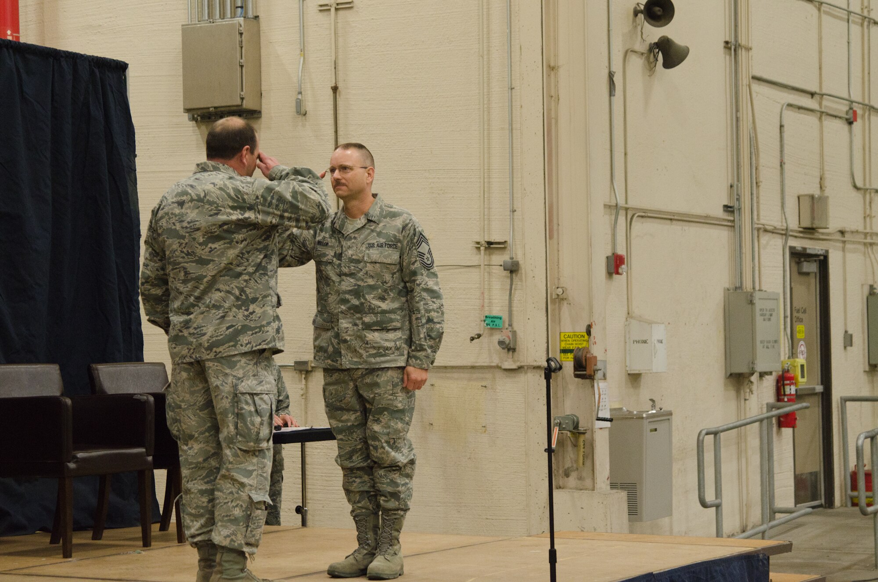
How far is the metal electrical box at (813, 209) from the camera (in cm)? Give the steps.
Endpoints: (813, 194), (813, 229)
True size ≈ 27.1 cm
Size in pixels = 229 - 194 = 35 px
Focal length ≈ 2200 px
Distance = focal length · true size / size in pixels = 2200 · 27.1 / 35 = 1703.4 cm
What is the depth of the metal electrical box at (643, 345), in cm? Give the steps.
Endpoints: (643, 321), (643, 373)
True size ≈ 31.9 cm
Size in pixels = 373 - 321 = 52 px
Distance = focal length · true size / size in pixels = 2200 · 31.9 / 52 = 1349.6 cm
